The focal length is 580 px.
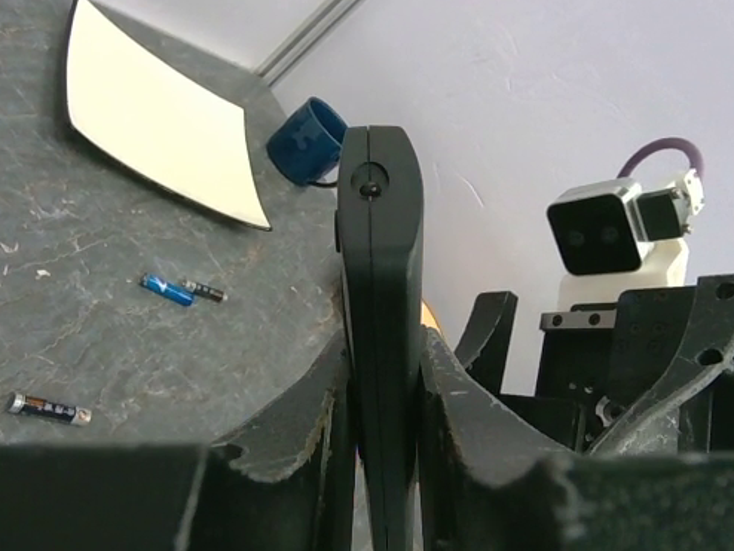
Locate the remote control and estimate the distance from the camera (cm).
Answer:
(381, 360), 9.9 cm

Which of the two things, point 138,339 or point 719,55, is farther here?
point 719,55

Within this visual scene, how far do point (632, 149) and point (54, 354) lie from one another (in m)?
0.670

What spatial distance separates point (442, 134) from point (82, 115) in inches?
19.40

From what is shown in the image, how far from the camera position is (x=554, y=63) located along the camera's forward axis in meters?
0.758

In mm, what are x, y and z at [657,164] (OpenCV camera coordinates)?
(364, -140, 707)

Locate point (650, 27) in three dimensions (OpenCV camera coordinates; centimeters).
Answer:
(35.4, -31.1, 70.3)

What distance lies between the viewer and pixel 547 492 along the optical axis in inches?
1.30

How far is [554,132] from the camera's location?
0.762m

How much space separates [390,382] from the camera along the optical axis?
10.3 cm

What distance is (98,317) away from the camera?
0.402m

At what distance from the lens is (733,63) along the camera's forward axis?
66.4 cm

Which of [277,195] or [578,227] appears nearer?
[578,227]

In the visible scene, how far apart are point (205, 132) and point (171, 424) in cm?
34.7

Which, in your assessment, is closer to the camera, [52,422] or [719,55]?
[52,422]

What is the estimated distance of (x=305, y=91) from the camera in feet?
3.051

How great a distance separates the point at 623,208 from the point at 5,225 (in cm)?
37.5

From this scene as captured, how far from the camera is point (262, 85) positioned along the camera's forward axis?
89.1cm
